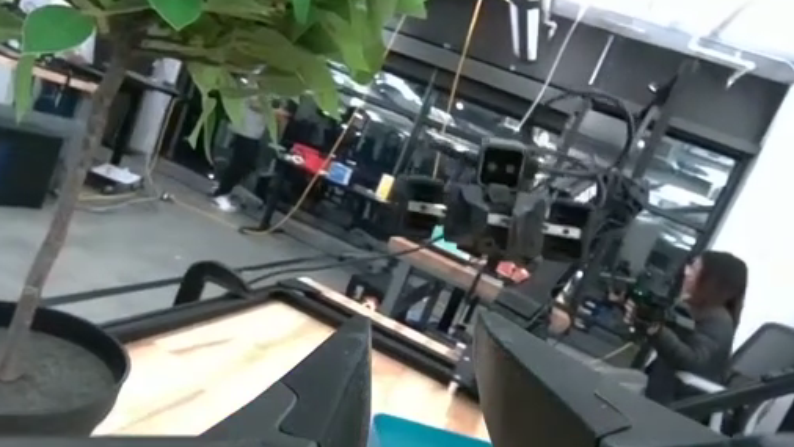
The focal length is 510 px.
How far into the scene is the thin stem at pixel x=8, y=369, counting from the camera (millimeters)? 267 mm
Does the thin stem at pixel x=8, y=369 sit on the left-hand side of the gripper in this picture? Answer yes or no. yes
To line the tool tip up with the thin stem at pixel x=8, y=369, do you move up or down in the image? down
